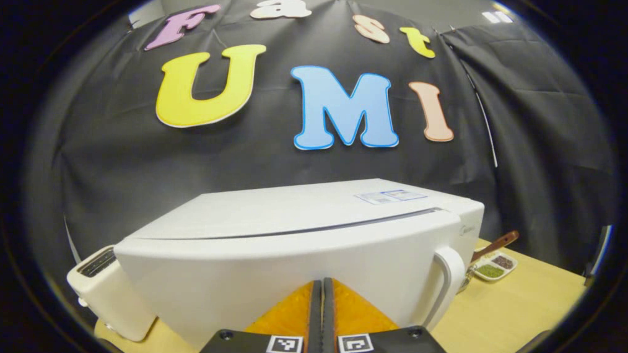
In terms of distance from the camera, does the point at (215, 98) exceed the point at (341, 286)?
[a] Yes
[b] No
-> [a]
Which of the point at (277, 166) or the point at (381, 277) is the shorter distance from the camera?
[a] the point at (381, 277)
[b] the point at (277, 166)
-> [a]
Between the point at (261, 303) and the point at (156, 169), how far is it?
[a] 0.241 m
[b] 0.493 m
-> [b]
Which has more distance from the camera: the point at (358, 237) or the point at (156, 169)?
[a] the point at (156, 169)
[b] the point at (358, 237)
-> [a]
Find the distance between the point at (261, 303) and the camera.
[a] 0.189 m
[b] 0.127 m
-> [b]
